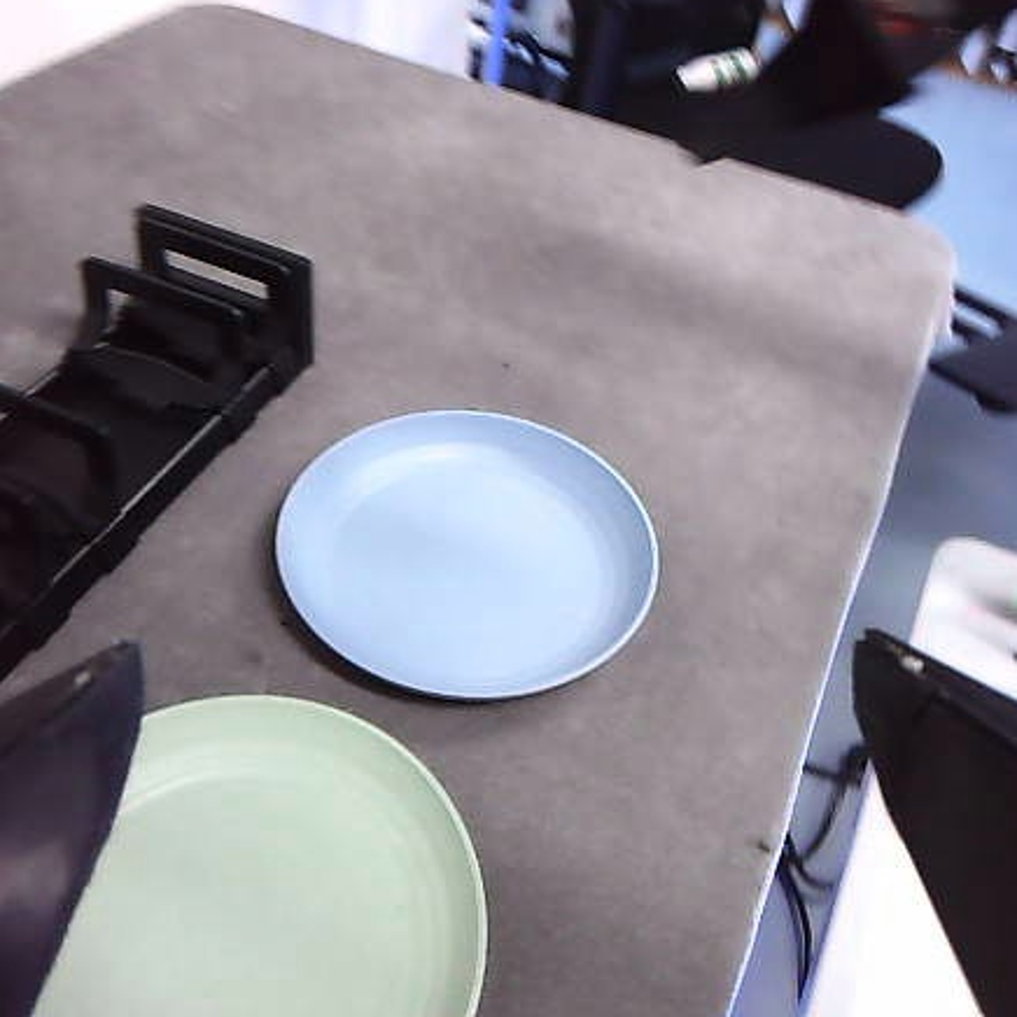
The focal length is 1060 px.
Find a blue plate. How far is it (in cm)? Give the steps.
Pixel: (467, 553)
Opposite edges: (274, 556), (658, 556)
Size in pixels = 658 - 274 = 384 px
True size ≈ 20.2 cm
Distance = focal length * true size / size in pixels = 1060 * 20.2 / 384 = 55.8 cm
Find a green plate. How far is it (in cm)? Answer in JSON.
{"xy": [283, 864], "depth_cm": 43.8}
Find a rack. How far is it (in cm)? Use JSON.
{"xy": [17, 505], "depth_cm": 47.5}
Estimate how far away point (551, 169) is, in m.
0.899
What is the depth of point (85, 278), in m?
0.621
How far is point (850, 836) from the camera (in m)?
0.496
